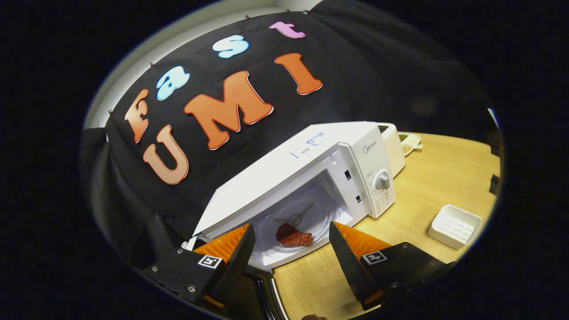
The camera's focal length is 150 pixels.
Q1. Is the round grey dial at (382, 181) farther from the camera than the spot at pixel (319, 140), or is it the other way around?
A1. spot at pixel (319, 140)

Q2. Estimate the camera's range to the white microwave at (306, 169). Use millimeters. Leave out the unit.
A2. 211

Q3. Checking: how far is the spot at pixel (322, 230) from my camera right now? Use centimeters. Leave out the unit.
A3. 31.3

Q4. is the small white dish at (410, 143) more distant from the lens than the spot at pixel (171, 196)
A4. Nope.

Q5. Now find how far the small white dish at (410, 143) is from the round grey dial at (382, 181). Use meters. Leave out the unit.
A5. 0.371

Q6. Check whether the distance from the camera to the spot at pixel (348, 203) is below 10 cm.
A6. Nope.

